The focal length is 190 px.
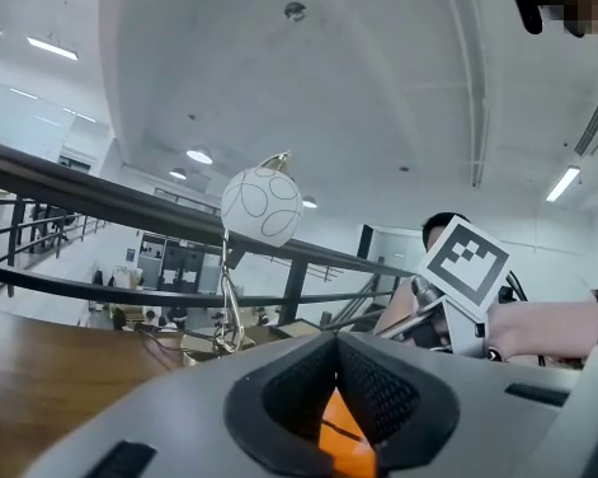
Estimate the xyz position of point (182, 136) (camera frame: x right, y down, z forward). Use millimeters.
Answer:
(-2986, -2497, 4258)

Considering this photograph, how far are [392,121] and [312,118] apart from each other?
1399 mm

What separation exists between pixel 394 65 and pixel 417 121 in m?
1.000

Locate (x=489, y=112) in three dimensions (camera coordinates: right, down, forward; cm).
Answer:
(232.7, -166.2, 143.5)

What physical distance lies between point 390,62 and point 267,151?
3.364 m

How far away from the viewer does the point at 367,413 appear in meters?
0.068

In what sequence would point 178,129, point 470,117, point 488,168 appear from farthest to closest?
point 178,129, point 488,168, point 470,117

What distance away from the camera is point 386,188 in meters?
4.311

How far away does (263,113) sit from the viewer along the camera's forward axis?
3294 mm

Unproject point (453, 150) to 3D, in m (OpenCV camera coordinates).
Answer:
(2.631, -1.584, 2.496)

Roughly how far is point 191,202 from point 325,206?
407.2 cm

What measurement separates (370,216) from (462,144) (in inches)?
105.18

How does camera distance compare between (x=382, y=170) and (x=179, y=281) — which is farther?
(x=179, y=281)

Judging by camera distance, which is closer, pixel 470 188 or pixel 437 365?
pixel 437 365

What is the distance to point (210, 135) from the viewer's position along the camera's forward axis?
416.1 cm

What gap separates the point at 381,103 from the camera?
232.9cm

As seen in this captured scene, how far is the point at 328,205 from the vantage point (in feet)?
17.887

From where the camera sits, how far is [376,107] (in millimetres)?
2436

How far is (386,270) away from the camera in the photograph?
4.558 ft

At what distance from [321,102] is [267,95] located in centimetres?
94.5

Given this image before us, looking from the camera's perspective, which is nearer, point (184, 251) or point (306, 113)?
point (306, 113)

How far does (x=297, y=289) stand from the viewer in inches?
29.78

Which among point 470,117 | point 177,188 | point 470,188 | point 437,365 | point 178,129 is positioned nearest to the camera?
point 437,365
